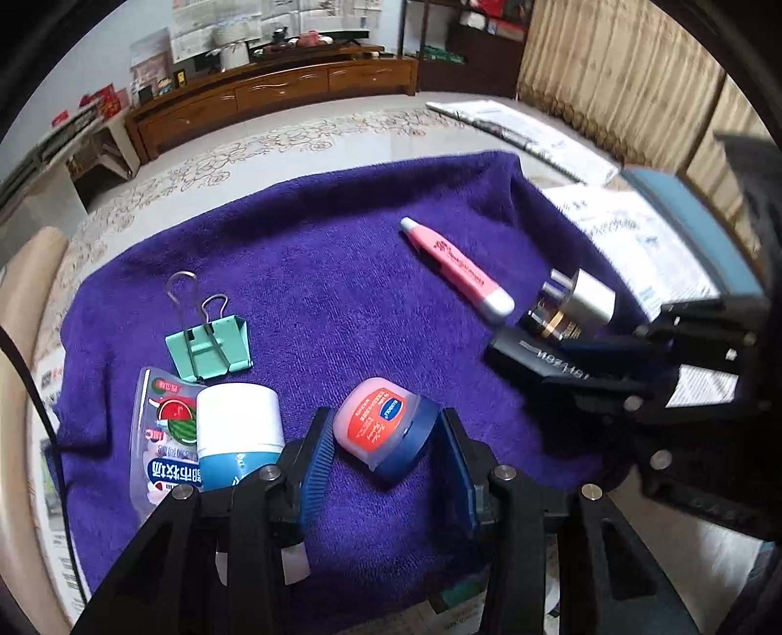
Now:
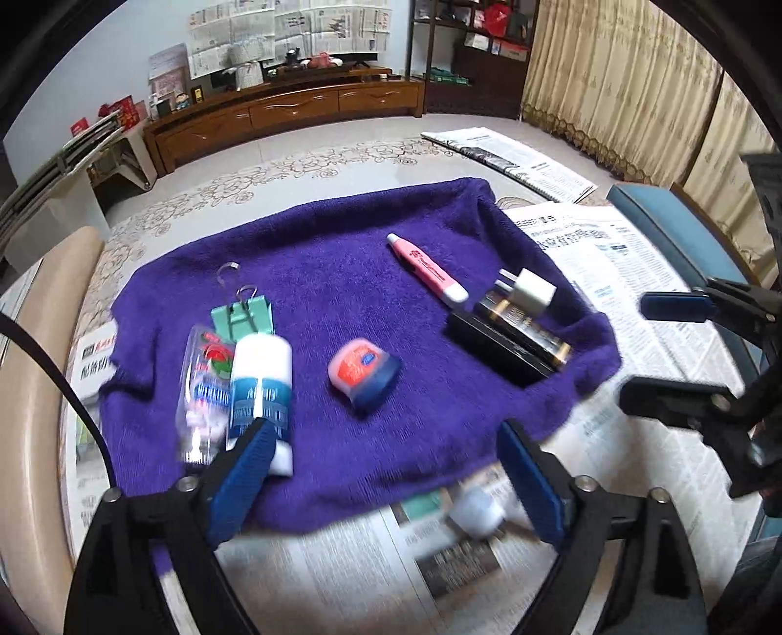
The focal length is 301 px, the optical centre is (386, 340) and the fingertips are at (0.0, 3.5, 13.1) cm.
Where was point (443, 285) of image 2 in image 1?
[482, 292]
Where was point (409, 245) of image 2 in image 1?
[431, 234]
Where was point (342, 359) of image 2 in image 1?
[353, 411]
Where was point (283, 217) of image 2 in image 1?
[260, 198]
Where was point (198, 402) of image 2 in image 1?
[155, 484]
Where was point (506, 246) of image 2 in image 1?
[552, 238]
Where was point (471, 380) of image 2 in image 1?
[526, 428]
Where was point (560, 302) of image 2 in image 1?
[621, 313]
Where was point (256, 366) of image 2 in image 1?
[229, 430]
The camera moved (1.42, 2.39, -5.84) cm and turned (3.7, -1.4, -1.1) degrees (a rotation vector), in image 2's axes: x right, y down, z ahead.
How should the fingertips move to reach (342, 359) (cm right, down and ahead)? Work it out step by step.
In image 1: (353, 411)
Lens distortion: small
Without the rotation = (353, 411) rotated by (-3.7, 1.4, 1.1) degrees = (358, 431)
Disparity in y = 431 - 359 = 72 px
Pixels from centre = 431 - 340 = 91 px
Depth = (focal length * move down - pixels from centre * move ahead) / disparity = (301 * 2.39 - 91 * (-5.84)) / 72 = (719.39 - (-531.44)) / 72 = 1250.83 / 72 = 17.4 cm
Right of the camera = (x - centre x) * depth / focal length = (342 - 386) * 17.4 / 301 = -2.5 cm
Down from the camera = (y - centre y) * depth / focal length = (359 - 340) * 17.4 / 301 = 1.1 cm
From the fingertips = (right, down, depth) - fingertips = (-2.5, 1.1, 17.4) - (0.0, 3.5, 13.1) = (-2.5, -2.4, 4.3) cm
Would closing now pinch that exact spot? no
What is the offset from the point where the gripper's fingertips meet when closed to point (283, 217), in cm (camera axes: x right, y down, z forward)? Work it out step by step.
In image 1: (260, 198)
Lens distortion: too large to triangulate
Depth by eye: about 22.3 cm
Right of the camera: about -8.5 cm
Down from the camera: about -10.1 cm
From the fingertips = (right, down, depth) - fingertips = (-8.5, -10.1, 22.3) - (0.0, 3.5, 13.1) = (-8.5, -13.6, 9.2) cm
Would closing now pinch that exact spot? no
